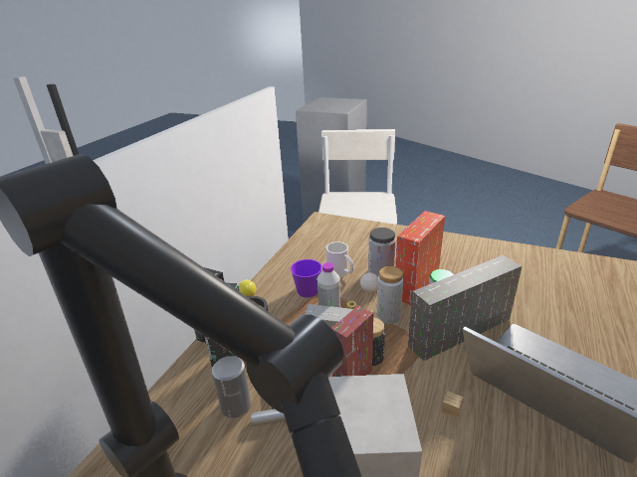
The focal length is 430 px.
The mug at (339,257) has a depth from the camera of 1.31 m.
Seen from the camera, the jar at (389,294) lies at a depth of 1.09 m.
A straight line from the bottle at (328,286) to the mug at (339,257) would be 0.17 m long.
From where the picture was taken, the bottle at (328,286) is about 1.15 m away.
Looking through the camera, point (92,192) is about 0.42 m away.
